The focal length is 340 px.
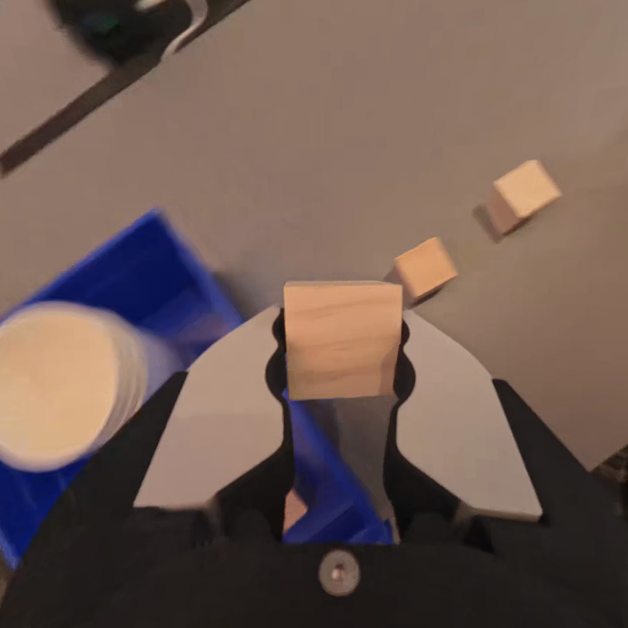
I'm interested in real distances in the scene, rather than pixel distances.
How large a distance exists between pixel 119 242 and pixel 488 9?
418 millimetres

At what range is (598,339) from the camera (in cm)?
29.2

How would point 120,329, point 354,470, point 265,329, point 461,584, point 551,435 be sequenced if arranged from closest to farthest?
point 461,584 → point 551,435 → point 265,329 → point 120,329 → point 354,470

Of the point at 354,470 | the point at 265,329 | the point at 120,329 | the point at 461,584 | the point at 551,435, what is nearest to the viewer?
the point at 461,584

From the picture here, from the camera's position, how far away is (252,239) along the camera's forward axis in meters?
0.356

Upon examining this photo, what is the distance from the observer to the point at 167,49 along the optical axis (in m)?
0.394

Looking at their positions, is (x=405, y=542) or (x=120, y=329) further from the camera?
(x=120, y=329)

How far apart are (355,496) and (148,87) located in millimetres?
446

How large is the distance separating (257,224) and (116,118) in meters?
0.193

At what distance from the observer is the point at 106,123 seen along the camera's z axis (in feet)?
1.302

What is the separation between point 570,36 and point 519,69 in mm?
60

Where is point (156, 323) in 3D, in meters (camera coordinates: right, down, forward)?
(-0.154, 0.013, 0.356)

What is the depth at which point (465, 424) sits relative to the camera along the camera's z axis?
0.242ft

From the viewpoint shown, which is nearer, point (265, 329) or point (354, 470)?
point (265, 329)

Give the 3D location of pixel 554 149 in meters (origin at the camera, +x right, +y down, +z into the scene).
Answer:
(0.235, -0.157, 0.325)

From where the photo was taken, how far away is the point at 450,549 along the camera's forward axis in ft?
0.157

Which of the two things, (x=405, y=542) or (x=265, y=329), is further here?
(x=265, y=329)

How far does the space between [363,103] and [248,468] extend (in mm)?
386

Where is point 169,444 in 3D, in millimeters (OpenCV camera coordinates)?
(-30, 28, 73)

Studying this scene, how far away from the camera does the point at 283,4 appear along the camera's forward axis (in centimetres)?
38.9

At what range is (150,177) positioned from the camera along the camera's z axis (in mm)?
381

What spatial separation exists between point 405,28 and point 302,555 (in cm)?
46.4

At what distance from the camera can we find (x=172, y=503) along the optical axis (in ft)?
0.201
